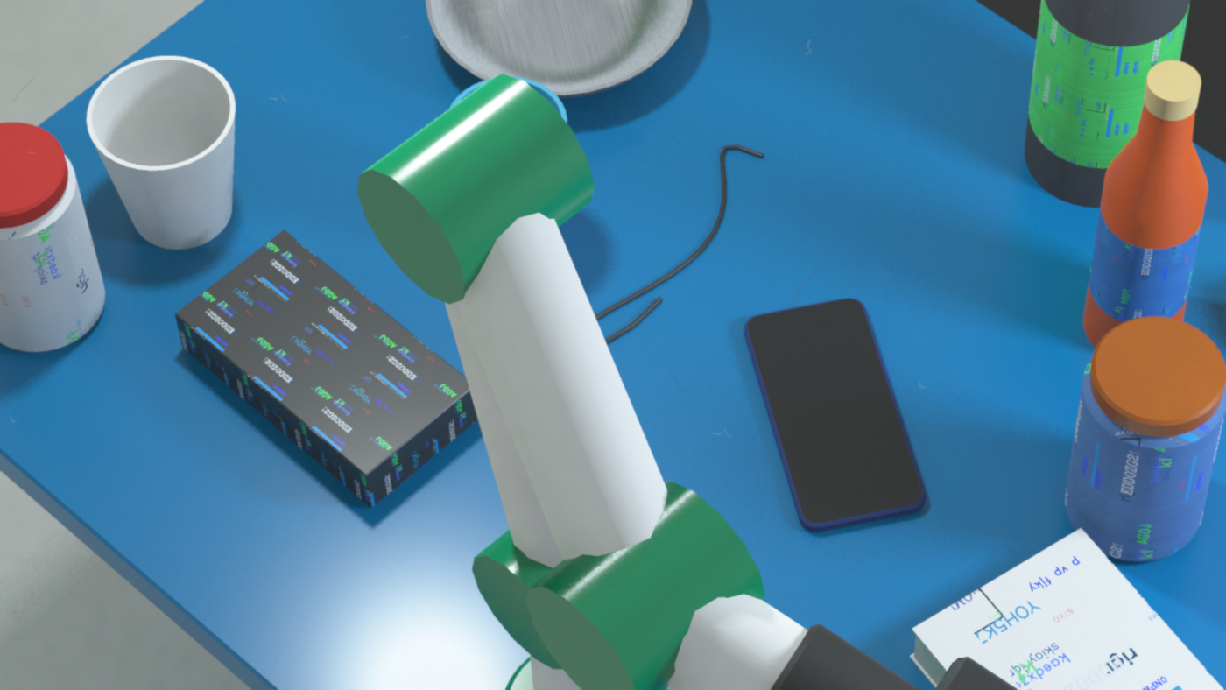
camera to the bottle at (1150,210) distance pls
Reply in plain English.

The estimated depth of the bottle at (1150,210) from the camera is 6.2 feet.

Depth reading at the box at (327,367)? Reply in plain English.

The distance from the camera to the box at (327,367) comes out to 6.5 feet.

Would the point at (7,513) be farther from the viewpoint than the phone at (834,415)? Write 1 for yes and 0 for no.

1

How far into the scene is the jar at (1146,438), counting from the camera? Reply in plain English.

The camera is separated from the jar at (1146,438) by 5.9 feet.

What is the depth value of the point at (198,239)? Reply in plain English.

From the look of it, the point at (198,239) is 6.8 feet from the camera.

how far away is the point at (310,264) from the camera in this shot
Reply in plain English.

The image puts the point at (310,264) at a depth of 6.6 feet.

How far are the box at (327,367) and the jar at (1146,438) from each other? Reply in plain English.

The estimated distance from the jar at (1146,438) to the box at (327,367) is 1.6 feet.

